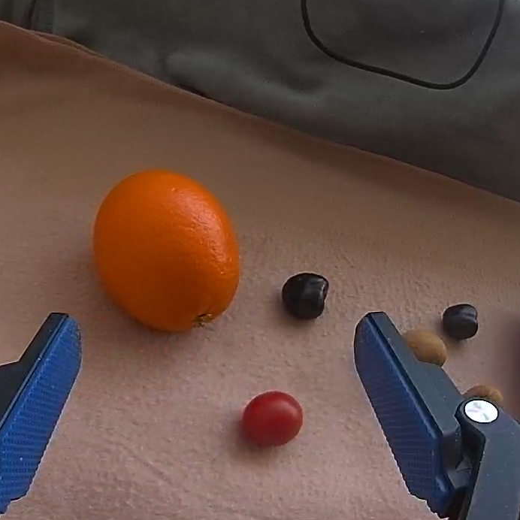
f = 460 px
> Which horizontal direction must the big orange at pixel (x=166, y=255) itself travel to be centred in the picture?
Right
> Would you say the big orange at pixel (x=166, y=255) is wider than 0.1 m? (Y/N)
N
